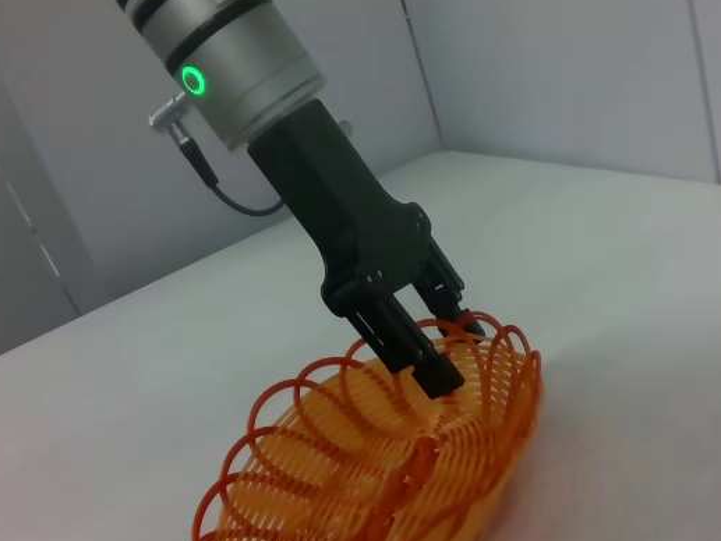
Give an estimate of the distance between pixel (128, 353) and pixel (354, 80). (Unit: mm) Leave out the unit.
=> 428
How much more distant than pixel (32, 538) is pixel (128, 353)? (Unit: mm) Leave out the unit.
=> 238
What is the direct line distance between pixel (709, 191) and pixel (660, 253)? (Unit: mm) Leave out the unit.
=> 102
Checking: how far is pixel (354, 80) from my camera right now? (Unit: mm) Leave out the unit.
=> 1007
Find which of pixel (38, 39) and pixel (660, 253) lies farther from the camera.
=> pixel (38, 39)
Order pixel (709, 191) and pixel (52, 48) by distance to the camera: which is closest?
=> pixel (709, 191)
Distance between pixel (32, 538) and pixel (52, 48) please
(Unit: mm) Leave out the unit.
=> 560
